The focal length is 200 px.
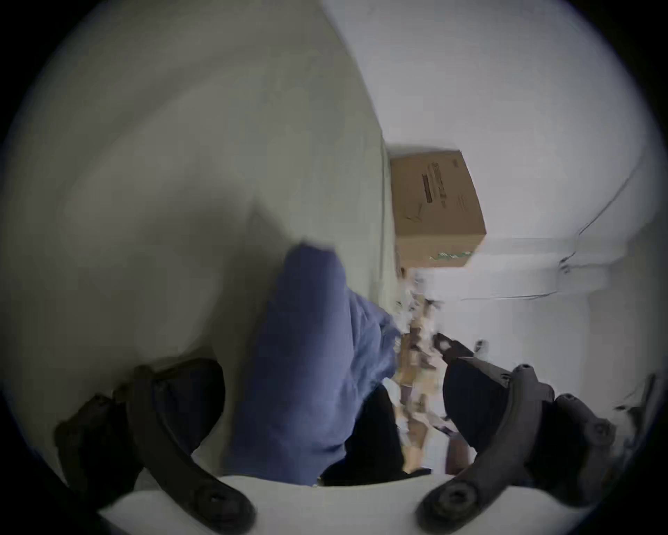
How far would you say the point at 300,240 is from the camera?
0.542ft

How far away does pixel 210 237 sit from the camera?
8.6 cm

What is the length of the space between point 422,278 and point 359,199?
1.366 metres

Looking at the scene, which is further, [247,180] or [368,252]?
[368,252]

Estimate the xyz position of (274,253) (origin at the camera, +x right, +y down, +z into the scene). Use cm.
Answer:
(-4.2, -1.1, 13.4)

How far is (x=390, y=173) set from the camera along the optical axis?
1.018 metres

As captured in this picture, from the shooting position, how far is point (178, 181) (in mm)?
67

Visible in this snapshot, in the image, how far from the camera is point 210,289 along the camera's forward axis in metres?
0.086

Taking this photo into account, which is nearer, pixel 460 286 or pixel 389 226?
pixel 389 226

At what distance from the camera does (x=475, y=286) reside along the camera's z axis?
2.673m

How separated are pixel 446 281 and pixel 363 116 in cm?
278.9

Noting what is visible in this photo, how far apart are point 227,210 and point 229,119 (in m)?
0.062

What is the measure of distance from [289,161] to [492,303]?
4.128m

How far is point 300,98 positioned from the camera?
16.5 cm

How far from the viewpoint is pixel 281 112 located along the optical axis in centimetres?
13.8

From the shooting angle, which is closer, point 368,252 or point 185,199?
point 185,199

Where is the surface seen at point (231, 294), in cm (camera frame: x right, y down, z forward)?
(-5.6, 1.4, 9.9)

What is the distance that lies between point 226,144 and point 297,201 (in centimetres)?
8.0

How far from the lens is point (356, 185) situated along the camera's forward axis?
33.8cm

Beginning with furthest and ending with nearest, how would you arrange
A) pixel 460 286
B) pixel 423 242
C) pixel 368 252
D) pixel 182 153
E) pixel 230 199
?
pixel 460 286, pixel 423 242, pixel 368 252, pixel 230 199, pixel 182 153

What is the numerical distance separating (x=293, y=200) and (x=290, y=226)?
0.023m

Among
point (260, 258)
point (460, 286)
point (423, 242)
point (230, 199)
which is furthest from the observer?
point (460, 286)

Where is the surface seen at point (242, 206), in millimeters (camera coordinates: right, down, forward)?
(-55, -37, 106)
